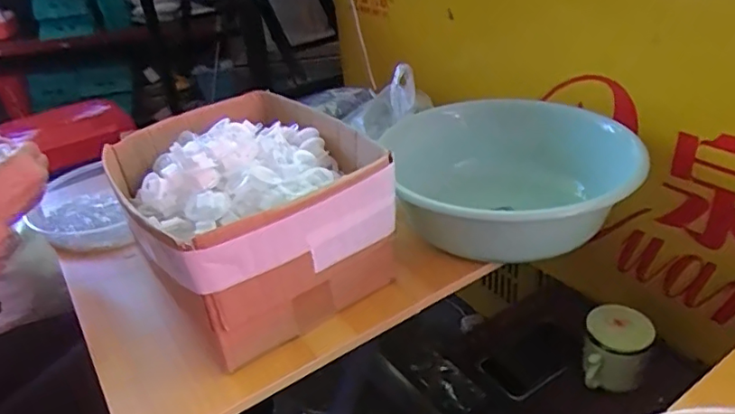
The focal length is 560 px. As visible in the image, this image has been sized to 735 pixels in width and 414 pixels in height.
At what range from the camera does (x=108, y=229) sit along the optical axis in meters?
0.711

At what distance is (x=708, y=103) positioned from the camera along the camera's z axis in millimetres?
887

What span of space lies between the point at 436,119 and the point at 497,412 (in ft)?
1.881

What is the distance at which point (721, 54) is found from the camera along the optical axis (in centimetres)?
84.2

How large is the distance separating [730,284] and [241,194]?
0.590 m

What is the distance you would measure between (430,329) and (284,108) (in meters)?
0.712

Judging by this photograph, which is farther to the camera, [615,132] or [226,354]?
[615,132]

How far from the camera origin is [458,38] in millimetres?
1011

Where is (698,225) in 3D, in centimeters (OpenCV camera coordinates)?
(40.6, 2.3, 69.1)

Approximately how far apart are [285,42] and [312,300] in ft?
3.321

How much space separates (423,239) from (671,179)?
1.058 feet

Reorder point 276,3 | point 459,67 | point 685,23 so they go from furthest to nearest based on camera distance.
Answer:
1. point 276,3
2. point 459,67
3. point 685,23

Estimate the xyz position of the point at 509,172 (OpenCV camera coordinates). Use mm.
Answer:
(193, -47, 762)

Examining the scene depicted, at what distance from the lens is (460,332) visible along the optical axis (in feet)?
4.113

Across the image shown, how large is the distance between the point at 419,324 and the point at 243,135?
733mm

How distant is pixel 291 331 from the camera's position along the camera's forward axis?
54.7 cm

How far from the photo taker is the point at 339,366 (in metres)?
1.079

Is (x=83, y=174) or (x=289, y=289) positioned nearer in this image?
(x=289, y=289)

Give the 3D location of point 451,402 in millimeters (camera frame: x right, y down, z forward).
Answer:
(161, 377, 1084)

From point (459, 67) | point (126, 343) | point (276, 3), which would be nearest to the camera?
point (126, 343)

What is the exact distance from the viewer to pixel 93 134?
1369 mm

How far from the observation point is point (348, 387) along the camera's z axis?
1074 mm
